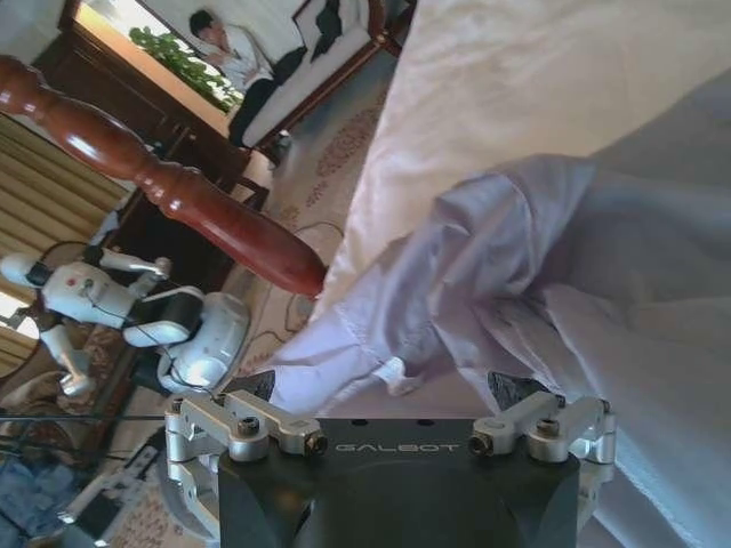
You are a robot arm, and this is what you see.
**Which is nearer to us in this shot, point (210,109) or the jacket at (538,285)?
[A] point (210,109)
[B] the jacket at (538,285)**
B

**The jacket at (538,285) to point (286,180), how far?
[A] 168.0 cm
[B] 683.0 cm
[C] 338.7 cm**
C

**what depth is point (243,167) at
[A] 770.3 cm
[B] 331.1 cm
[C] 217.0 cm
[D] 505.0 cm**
D

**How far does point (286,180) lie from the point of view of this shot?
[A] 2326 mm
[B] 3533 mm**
B

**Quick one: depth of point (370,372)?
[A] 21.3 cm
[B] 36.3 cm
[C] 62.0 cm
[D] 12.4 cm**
B

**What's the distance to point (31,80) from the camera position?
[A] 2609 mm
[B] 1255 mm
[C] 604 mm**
C

